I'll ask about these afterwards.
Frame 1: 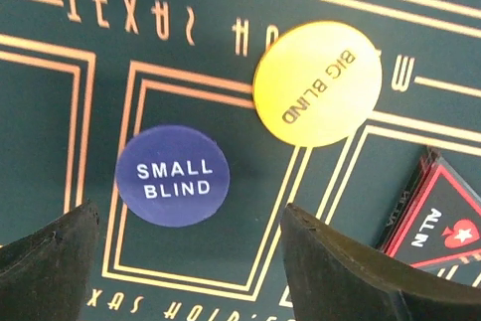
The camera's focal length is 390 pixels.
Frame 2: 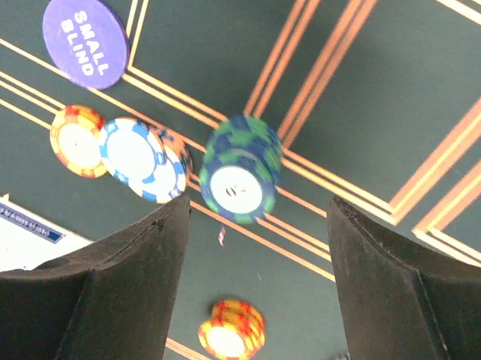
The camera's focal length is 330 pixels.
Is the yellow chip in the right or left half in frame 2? Left
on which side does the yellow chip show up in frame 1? Right
